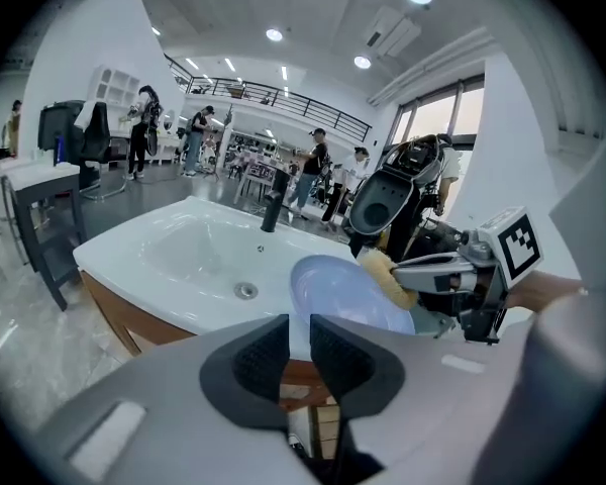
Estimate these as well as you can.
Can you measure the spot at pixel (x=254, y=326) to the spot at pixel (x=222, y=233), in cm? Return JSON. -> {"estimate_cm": 35.0}
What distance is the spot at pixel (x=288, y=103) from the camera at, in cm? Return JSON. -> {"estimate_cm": 423.1}
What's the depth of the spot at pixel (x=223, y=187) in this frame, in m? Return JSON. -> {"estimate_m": 2.631}
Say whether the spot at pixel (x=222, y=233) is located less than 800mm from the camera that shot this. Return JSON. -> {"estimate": true}
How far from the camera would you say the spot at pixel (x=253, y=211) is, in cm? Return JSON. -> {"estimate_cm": 199.4}
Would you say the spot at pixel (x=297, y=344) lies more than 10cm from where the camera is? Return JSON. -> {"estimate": true}
